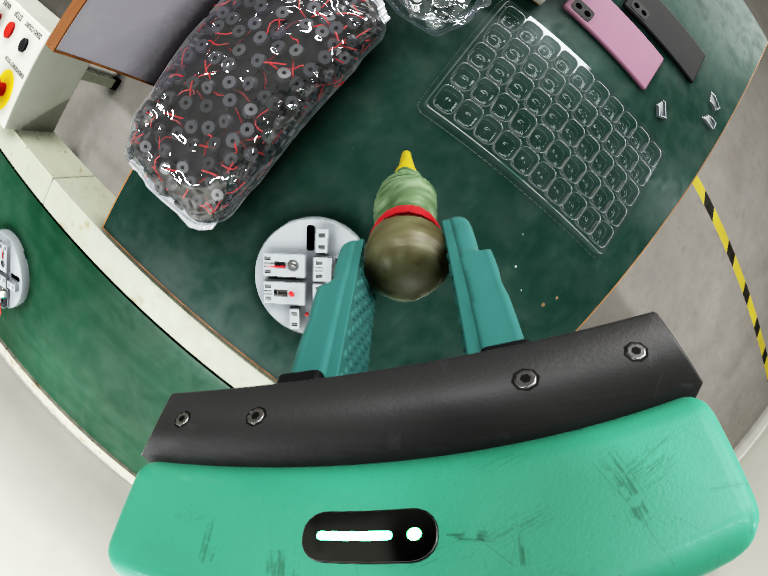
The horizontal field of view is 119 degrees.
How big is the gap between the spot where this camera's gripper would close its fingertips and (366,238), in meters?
0.25

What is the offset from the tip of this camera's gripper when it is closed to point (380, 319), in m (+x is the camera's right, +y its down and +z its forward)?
(-0.014, 0.051, 0.268)

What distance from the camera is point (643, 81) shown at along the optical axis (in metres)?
0.33

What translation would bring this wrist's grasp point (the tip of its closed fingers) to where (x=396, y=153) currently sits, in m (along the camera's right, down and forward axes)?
(0.003, -0.125, 0.218)

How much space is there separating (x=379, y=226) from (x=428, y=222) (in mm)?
18

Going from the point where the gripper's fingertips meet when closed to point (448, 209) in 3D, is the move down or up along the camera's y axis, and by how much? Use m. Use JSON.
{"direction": "up", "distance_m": 0.068}

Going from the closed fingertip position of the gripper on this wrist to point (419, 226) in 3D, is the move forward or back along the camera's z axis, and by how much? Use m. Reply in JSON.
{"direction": "back", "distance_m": 0.022}

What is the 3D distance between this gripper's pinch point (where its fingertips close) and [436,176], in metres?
0.25

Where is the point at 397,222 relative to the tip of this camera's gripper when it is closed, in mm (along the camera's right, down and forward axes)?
(-5, -8, -20)

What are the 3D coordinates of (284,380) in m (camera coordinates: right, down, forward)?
(-0.024, 0.023, 0.087)

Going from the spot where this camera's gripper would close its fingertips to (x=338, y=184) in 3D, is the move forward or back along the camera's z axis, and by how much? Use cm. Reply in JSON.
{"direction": "forward", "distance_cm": 22.6}

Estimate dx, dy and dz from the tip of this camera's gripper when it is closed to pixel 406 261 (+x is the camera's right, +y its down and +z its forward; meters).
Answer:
(-0.002, 0.007, -0.026)

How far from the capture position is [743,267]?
1196mm

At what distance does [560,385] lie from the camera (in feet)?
0.18

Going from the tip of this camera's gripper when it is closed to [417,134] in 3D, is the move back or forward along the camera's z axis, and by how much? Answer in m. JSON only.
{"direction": "forward", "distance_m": 0.213}

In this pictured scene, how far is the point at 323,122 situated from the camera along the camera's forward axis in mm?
359

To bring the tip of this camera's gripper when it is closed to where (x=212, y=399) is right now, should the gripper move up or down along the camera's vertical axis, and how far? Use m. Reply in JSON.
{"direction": "down", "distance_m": 0.041}

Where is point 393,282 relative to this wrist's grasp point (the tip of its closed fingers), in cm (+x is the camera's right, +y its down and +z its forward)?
(-0.7, 1.4, -2.1)

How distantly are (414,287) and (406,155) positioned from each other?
16.7cm

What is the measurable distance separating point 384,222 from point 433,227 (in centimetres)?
1.8
